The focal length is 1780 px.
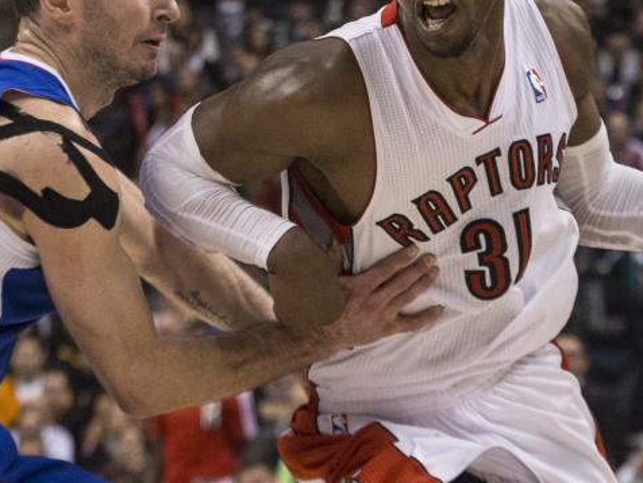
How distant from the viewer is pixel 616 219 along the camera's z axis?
414cm

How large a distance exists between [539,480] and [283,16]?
874 centimetres

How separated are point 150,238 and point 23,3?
54 cm

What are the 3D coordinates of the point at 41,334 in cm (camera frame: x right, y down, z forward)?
(-153, 51, 977)

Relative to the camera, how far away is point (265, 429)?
27.7ft

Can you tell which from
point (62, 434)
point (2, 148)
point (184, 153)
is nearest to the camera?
point (2, 148)

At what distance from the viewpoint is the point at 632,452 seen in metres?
8.32

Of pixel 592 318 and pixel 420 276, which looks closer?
pixel 420 276

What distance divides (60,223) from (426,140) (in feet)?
2.93

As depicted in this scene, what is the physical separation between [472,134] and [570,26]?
444 mm

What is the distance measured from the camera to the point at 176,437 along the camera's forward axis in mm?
8353

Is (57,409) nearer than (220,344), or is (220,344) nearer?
(220,344)

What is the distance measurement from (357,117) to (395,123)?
8cm

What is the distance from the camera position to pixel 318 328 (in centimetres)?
354

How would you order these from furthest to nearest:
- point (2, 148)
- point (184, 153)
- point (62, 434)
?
point (62, 434)
point (184, 153)
point (2, 148)

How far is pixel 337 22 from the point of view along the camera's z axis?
11486 millimetres

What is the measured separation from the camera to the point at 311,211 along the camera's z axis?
3738 mm

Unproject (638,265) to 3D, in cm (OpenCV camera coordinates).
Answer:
(161, 12, 907)

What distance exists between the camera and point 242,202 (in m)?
3.60

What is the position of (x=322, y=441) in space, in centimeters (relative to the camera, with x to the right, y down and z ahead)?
(0, 43, 383)

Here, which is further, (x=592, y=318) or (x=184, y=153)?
(x=592, y=318)

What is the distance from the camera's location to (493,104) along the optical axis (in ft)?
12.1

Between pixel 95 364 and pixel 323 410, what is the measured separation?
0.76 meters
